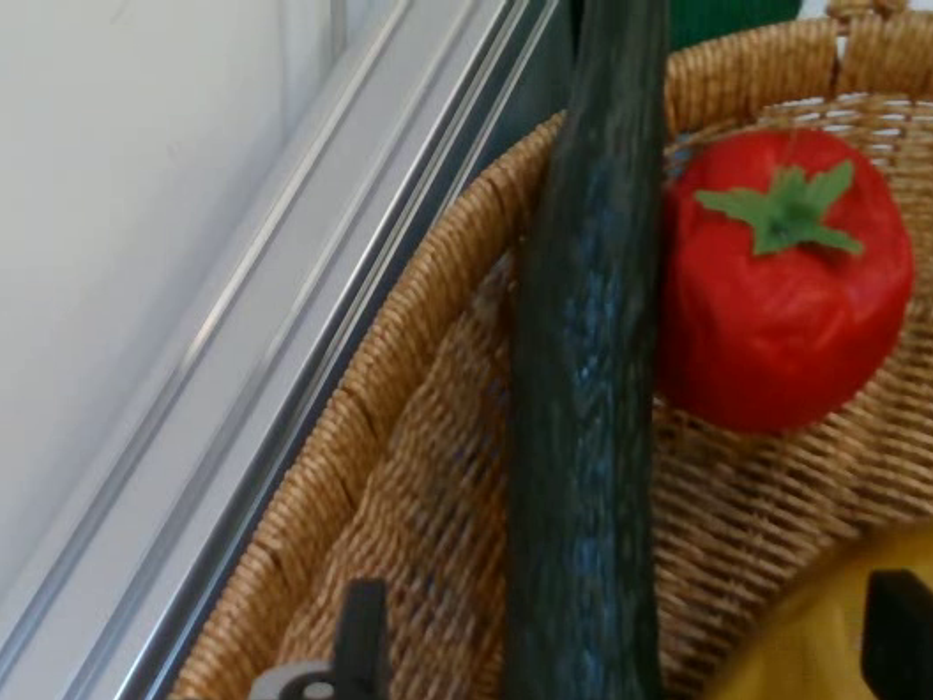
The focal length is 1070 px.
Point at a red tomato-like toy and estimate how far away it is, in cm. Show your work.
Location: (792, 266)
Endpoints: (778, 430), (796, 132)
Span in pixels = √((796 - 778)² + (430 - 132)²) = 299 px
Physical span ≈ 7.7 cm
Depth = focal length × physical span / span in pixels = 1070 × 7.7 / 299 = 27.6 cm
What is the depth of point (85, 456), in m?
0.430
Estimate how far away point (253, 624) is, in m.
0.241
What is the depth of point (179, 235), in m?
0.454
